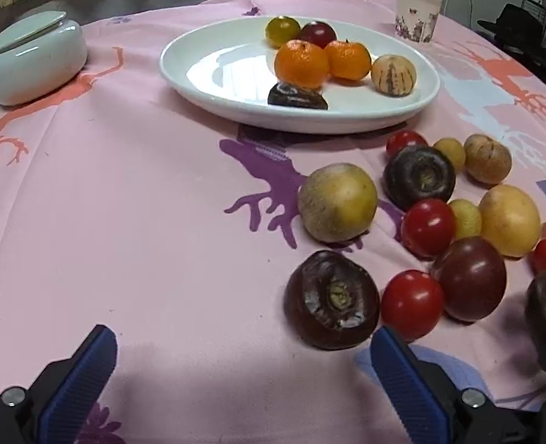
So how far away from us is the surface at column 514, row 94 in this picture in mm? 313
How do the surface at column 112, row 61 and the surface at column 13, row 424 compare, which is closer to the camera? surface at column 13, row 424
The surface at column 25, row 365: more than 50 millimeters from the lens or not? Write 1 for yes and 0 for no. 1
please estimate depth for the surface at column 474, row 23
Give it in mm. 1039
I'd like the distance from the camera to the surface at column 230, row 224. Give it in mm. 180
